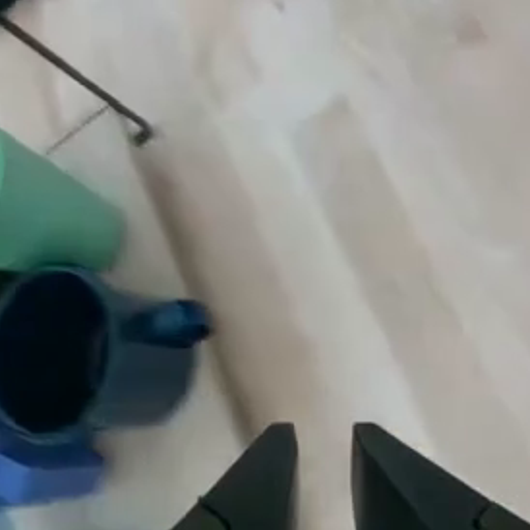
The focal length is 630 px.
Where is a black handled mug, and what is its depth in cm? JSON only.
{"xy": [93, 343], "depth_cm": 38.2}
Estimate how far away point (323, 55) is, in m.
0.435
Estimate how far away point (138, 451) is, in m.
0.413
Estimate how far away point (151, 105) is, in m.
0.498
